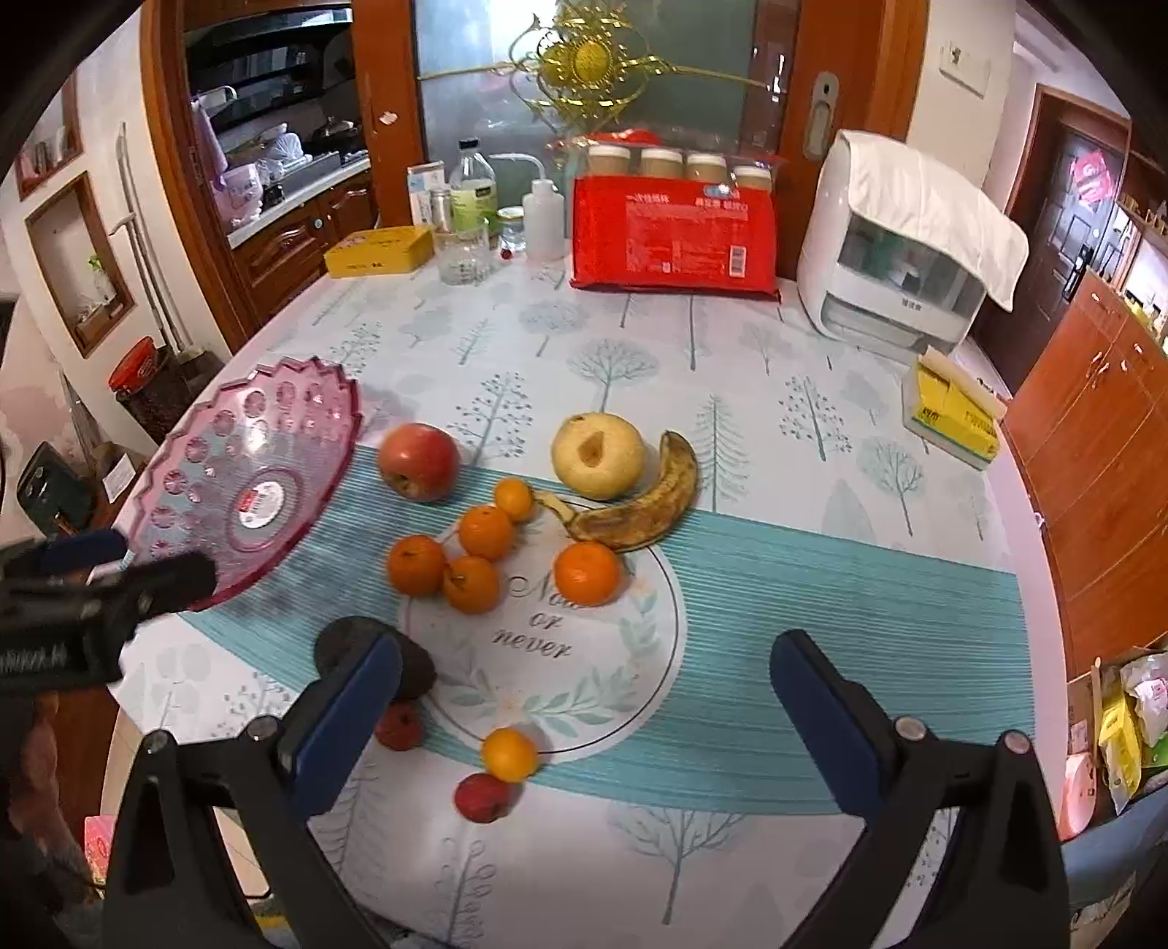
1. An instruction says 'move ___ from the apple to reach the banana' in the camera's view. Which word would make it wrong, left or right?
Left
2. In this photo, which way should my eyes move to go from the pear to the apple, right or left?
Left
